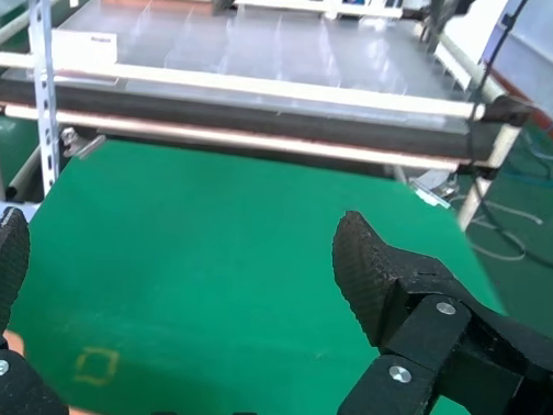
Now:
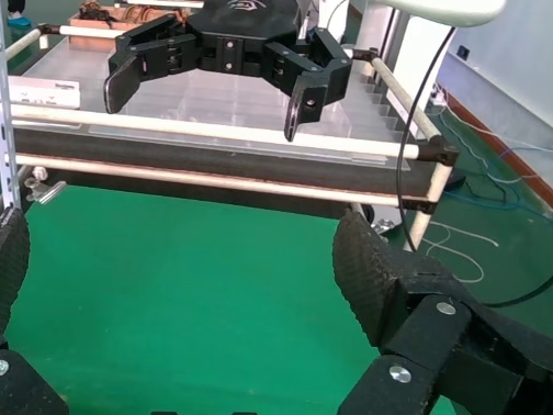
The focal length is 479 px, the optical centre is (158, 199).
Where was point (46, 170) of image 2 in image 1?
[77, 131]
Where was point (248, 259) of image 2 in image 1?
[303, 218]
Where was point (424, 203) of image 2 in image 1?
[484, 169]
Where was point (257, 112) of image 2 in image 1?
[301, 71]
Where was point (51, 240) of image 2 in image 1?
[93, 194]
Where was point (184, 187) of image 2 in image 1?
[225, 147]
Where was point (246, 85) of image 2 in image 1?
[289, 42]
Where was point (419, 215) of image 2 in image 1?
[478, 181]
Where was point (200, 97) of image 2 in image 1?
[242, 53]
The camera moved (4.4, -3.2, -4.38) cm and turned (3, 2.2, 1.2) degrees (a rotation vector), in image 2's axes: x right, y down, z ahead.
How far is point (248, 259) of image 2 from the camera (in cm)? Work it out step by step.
In image 1: (303, 218)
Lens distortion: small
Corrected for the turn = (303, 218) rotated by (-3, -2.2, -1.2) degrees = (284, 240)
Shift in x = 284 - 248 = 36 px
Pixels from centre = 284 - 158 = 126 px
Depth = (focal length * move right - pixels from centre * move ahead) / shift = (479 * 4.4 - 126 * (-4.38)) / 36 = (2107.6 - (-551.88)) / 36 = 2659.48 / 36 = 73.9 cm
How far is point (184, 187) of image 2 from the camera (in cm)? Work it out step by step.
In image 1: (225, 147)
Lens distortion: small
Corrected for the turn = (225, 147) rotated by (-3, -2.2, -1.2) degrees = (205, 171)
Shift in x = 205 - 184 = 21 px
Pixels from centre = 205 - 158 = 47 px
Depth = (focal length * move right - pixels from centre * move ahead) / shift = (479 * 4.4 - 47 * (-4.38)) / 21 = (2107.6 - (-205.86)) / 21 = 2313.46 / 21 = 110.2 cm
